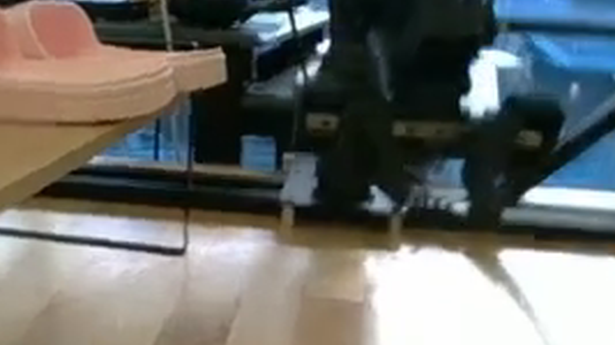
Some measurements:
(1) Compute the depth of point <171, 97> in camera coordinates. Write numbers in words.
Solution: forty-seven centimetres
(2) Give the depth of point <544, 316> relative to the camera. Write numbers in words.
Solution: fifty-eight centimetres
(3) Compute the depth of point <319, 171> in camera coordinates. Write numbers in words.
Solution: seventy-eight centimetres
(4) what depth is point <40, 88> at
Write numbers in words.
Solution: forty-four centimetres
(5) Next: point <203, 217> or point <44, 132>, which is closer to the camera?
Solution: point <44, 132>
